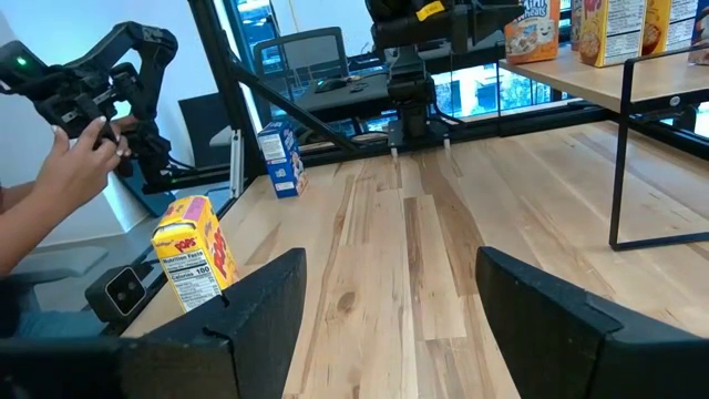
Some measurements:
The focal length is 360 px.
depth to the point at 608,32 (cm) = 41
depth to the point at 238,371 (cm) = 6
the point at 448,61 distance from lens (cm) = 107
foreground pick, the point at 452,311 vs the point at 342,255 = point at 452,311
